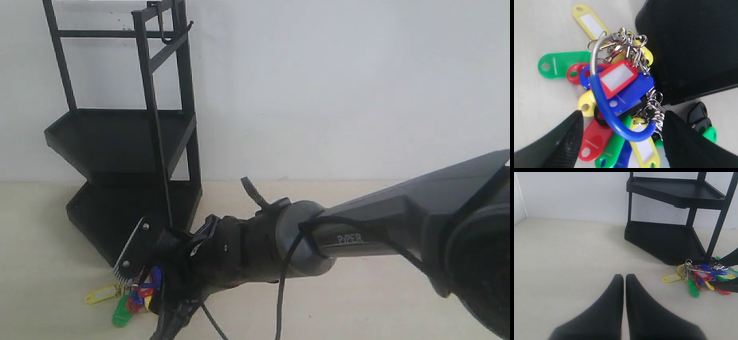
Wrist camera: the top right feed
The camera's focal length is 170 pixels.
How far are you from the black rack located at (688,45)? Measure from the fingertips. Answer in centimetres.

About 8.0 cm straight-line.

